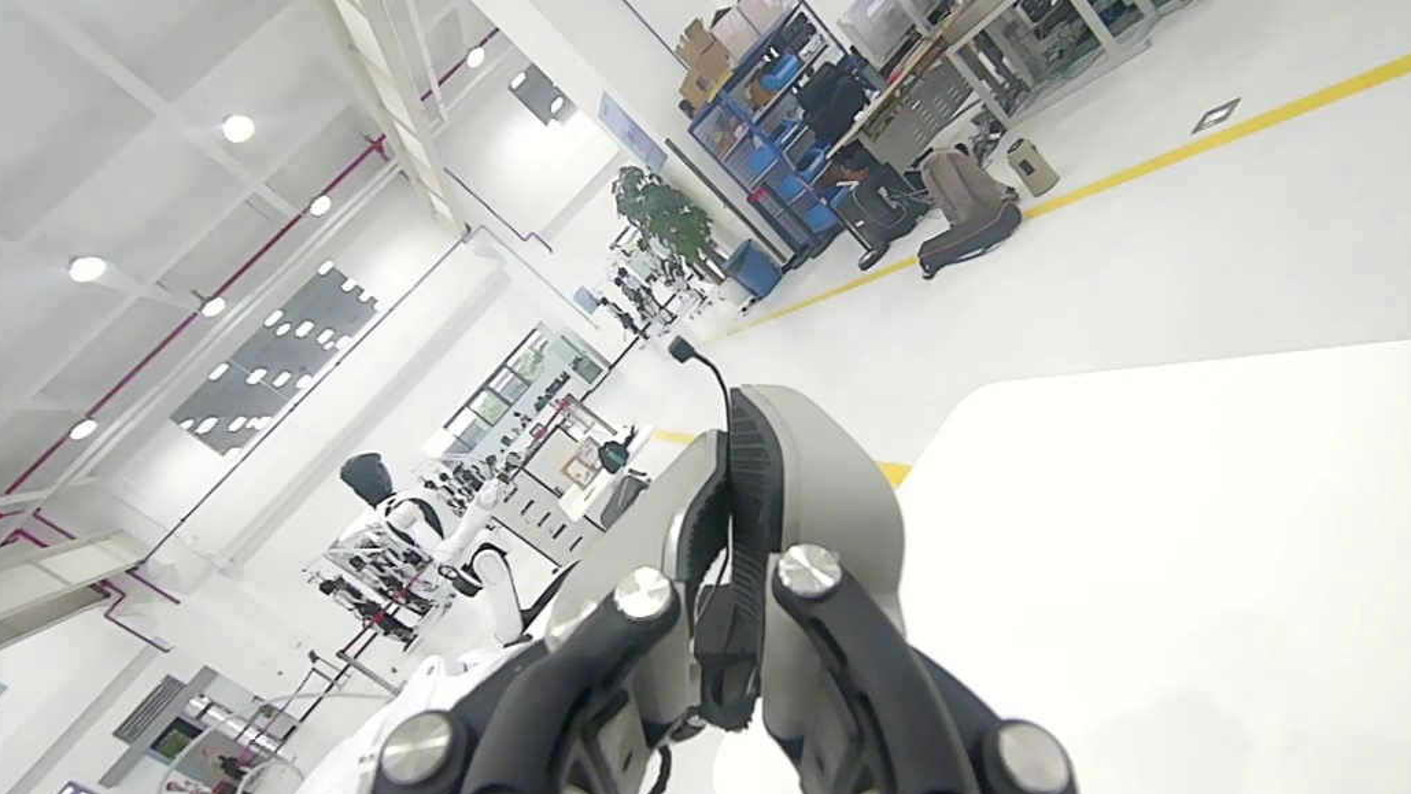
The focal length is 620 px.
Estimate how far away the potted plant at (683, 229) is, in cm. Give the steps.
Real size ≈ 122.8 cm
Edges: (617, 179), (722, 258)
Size in the image = √((722 − 617)² + (258 − 179)²) = 131 px
Depth = focal length × real size ÷ size in the image = 620 × 122.8 ÷ 131 = 581.2 cm
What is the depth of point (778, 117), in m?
4.893
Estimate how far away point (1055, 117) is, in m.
3.346
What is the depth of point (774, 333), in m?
4.794
